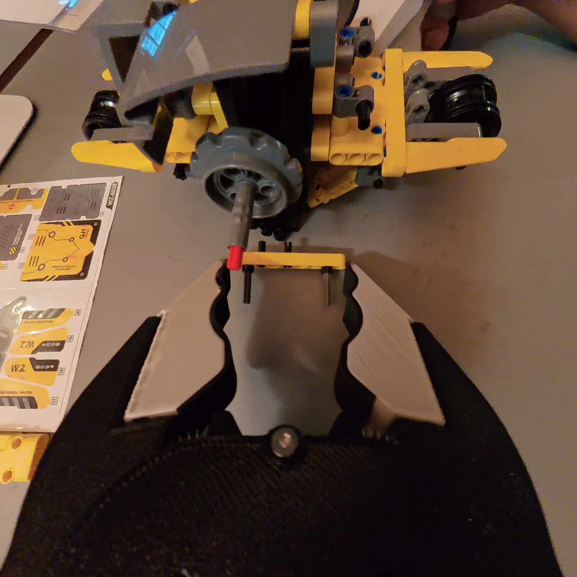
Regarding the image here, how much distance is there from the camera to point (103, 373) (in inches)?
2.77

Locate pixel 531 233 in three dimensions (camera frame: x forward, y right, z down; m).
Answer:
(0.159, 0.159, -0.036)

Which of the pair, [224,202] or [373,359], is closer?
[373,359]

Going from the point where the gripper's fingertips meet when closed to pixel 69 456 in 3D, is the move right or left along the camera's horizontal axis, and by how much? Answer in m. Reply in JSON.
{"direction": "left", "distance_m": 0.048}

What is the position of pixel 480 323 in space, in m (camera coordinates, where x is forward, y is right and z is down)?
(0.145, 0.115, 0.021)

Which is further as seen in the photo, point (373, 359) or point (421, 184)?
point (421, 184)

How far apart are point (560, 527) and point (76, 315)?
0.977 feet

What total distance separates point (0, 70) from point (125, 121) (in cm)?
37.1

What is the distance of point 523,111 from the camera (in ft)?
0.617

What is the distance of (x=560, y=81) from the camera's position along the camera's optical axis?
0.193 meters

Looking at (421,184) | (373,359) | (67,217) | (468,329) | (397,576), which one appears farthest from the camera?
(67,217)

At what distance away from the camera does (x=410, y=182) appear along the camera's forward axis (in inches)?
7.04

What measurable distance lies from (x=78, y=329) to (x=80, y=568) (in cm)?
17.2

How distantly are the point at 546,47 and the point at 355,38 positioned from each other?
0.786 feet

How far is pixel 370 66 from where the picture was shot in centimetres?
11.5

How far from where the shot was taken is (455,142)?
0.328ft

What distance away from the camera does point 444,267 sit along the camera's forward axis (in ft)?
0.516

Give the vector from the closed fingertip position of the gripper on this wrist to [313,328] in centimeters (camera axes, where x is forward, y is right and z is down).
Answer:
(0.1, 1.6, 4.0)

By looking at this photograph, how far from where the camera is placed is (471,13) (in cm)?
18.0

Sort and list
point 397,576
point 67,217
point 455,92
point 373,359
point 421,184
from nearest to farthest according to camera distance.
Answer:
point 397,576 → point 373,359 → point 455,92 → point 421,184 → point 67,217

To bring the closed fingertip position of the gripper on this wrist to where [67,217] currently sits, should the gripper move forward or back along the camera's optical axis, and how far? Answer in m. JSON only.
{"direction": "forward", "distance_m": 0.045}

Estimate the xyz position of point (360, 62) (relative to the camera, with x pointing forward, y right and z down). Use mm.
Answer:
(115, 34, -107)

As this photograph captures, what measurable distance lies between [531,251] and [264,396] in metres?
0.191

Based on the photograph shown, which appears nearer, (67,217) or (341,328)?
(341,328)

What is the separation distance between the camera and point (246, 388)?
14.6cm

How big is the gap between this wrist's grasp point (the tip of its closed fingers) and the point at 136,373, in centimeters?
10.1

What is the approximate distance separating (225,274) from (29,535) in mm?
94
